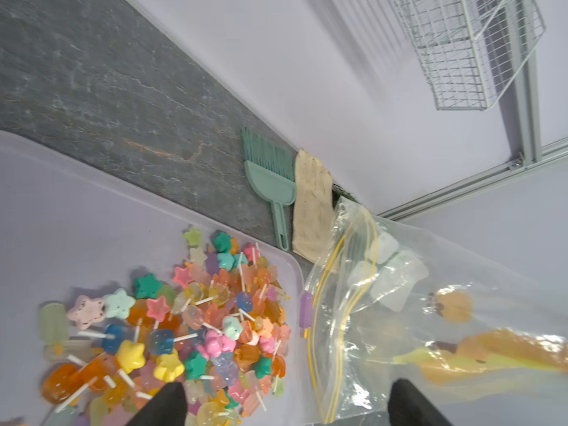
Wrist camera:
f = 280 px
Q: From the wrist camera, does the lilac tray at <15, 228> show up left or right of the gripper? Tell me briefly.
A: Left, I think.
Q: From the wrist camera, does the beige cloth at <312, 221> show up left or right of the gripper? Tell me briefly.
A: Right, I think.
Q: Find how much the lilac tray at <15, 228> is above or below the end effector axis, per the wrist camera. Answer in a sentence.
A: You need 0.6 cm up.
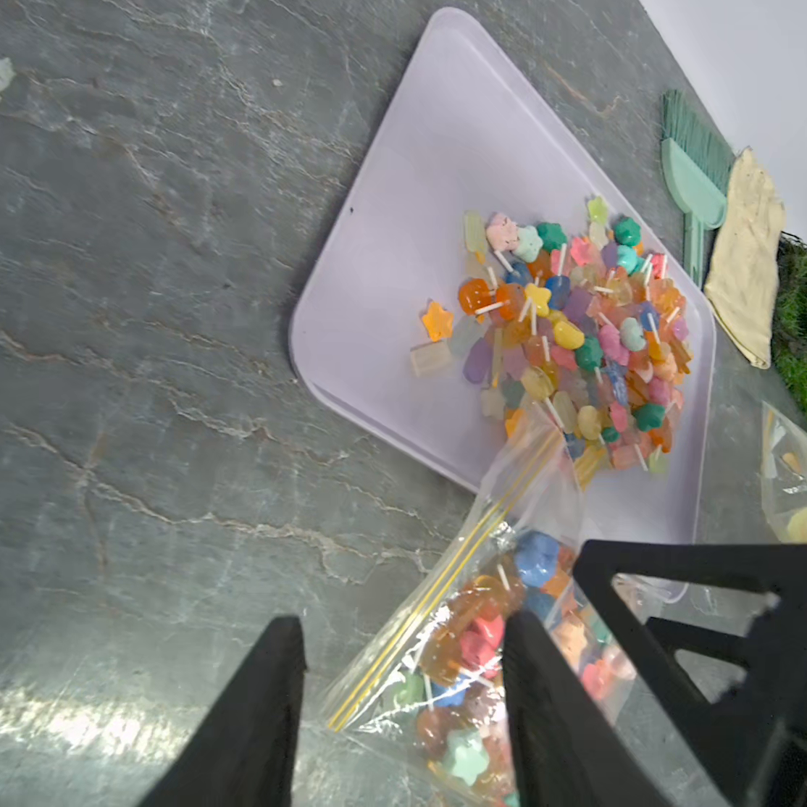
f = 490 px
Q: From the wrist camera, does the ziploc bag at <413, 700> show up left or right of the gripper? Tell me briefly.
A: Right, I think.
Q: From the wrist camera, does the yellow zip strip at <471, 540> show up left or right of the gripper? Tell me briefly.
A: Right, I think.
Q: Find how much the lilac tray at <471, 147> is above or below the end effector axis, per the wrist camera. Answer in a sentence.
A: You need 6.3 cm up.
